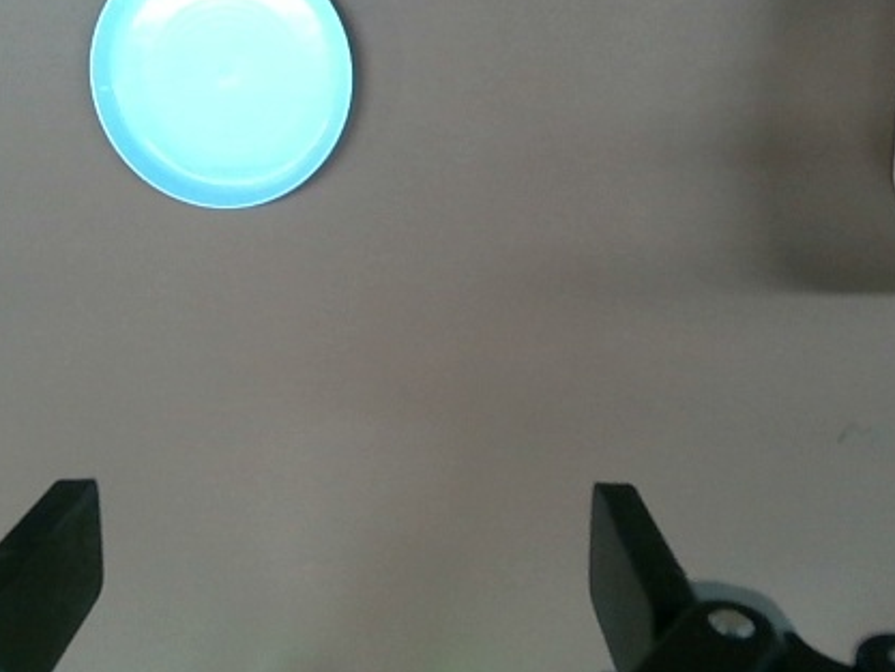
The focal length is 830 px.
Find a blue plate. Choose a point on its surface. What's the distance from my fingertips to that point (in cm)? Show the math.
Where the fingertips would meet: at (345, 529), depth ≈ 16.4 cm
Blue plate: at (222, 61), depth ≈ 58.7 cm
Forward = object depth - fingertip depth = 58.7 - 16.4 = 42.3 cm
Right of the fingertips ≈ -11.3 cm
Down from the fingertips ≈ -17.1 cm
Distance = √(forward² + right² + down²) = √(42.3² + (-11.3)² + (-17.1)²) = 47.0 cm
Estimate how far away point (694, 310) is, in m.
0.603
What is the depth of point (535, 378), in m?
0.621
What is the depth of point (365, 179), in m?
0.600
